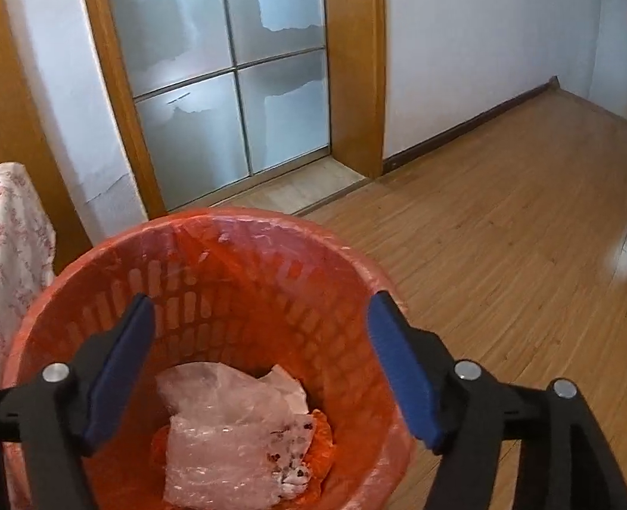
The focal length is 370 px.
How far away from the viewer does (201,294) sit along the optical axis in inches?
13.57

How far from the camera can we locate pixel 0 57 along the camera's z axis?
1.703 feet

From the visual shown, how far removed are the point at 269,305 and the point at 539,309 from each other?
3.653ft

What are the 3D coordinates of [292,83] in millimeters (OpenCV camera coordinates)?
(-77, -730, 1451)

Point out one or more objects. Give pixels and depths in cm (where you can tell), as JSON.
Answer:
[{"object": "glass door", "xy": [216, 8]}, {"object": "orange plastic bin", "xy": [204, 278], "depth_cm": 33.2}, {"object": "clear crumpled plastic bag", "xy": [235, 438]}]

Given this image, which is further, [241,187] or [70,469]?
[241,187]

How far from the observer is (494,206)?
4.906 feet

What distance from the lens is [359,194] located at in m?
1.584

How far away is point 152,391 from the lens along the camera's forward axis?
1.139ft

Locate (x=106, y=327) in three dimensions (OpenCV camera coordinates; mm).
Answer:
(-182, 70, 288)

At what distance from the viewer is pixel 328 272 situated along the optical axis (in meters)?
0.283

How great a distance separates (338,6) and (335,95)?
41.5 centimetres

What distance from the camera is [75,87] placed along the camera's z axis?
707mm

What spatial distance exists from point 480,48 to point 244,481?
2.189 metres

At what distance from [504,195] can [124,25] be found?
5.630 feet

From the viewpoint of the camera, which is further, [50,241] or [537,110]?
[537,110]

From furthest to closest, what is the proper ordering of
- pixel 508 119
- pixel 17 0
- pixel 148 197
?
pixel 508 119
pixel 148 197
pixel 17 0

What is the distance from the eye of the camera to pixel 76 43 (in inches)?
25.26
